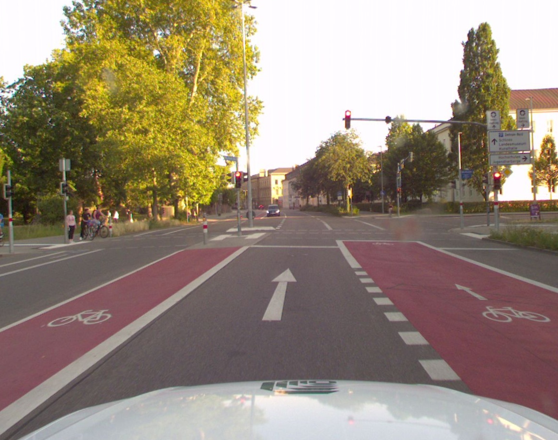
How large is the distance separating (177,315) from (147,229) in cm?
2849

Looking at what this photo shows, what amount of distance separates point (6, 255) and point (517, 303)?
1854 cm

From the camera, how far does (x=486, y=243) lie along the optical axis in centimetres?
1852

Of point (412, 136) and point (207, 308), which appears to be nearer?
point (207, 308)

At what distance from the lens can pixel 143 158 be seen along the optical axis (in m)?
36.9

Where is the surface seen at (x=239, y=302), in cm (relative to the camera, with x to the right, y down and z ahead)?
(-60, 127, 737)

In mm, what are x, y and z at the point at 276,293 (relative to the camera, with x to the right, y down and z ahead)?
(-20, 1249, 8121)

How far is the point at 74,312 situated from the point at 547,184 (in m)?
68.5

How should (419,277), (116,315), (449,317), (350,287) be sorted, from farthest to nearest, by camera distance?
(419,277) → (350,287) → (116,315) → (449,317)

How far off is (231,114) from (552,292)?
4385cm

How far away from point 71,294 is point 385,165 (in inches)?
2167

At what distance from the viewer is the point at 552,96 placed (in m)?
64.7

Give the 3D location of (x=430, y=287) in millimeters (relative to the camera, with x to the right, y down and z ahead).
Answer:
(2741, 1194, 8317)

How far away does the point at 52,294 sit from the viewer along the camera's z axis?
9.04 metres

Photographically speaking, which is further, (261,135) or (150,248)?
(261,135)

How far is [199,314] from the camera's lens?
673 cm

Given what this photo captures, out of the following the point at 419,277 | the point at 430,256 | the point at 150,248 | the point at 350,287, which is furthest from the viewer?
the point at 150,248

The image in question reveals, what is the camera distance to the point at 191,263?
41.3ft

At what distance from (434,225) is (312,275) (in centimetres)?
2458

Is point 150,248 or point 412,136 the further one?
point 412,136

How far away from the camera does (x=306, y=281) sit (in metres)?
9.18

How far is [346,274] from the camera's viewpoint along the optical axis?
10060 millimetres

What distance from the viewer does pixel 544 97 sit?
6455 centimetres
